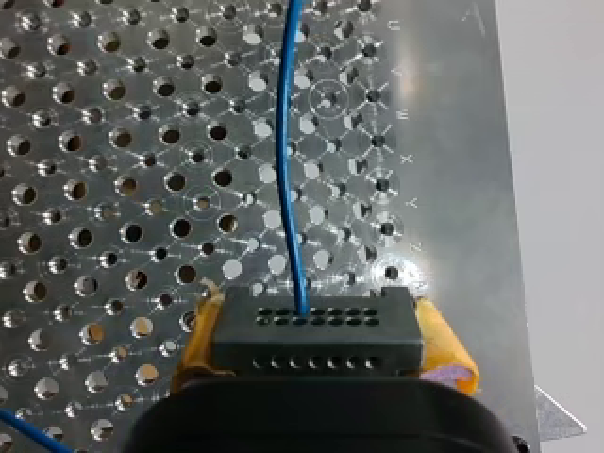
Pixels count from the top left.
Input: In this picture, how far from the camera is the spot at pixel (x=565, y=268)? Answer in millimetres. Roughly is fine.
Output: 276 mm
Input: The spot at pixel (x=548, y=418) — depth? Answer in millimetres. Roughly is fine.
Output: 277 mm
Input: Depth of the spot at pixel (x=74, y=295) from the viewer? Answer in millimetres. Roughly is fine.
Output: 236 mm
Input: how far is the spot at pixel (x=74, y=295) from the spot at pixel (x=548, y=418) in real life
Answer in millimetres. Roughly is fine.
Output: 229 mm
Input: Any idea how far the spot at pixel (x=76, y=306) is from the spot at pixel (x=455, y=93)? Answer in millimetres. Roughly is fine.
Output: 190 mm
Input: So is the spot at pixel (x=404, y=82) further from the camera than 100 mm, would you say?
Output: yes
